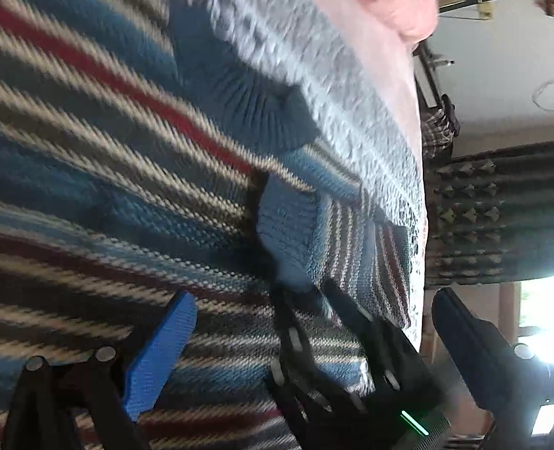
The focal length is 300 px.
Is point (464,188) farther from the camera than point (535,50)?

Yes.

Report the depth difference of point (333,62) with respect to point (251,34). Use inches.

~5.3 in.

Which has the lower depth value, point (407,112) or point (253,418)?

Point (253,418).

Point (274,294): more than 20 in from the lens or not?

No.

